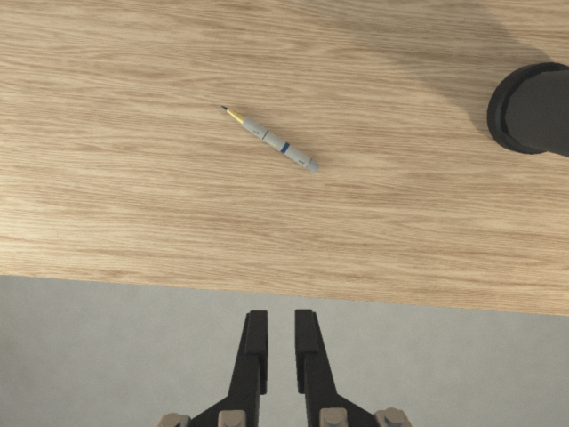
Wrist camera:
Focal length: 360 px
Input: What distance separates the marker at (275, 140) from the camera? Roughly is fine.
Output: Roughly 382 mm.
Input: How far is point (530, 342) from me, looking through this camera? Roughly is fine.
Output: It's 1530 mm away.
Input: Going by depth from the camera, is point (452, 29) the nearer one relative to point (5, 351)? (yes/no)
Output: Yes.
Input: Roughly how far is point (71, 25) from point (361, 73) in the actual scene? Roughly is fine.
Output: About 293 mm, straight-line.
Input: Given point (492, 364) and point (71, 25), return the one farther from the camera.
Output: That would be point (492, 364).
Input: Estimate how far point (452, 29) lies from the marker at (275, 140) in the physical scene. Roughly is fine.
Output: 207 mm or so.
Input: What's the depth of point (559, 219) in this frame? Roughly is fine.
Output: 422 mm.
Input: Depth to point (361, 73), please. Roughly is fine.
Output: Maybe 372 mm.
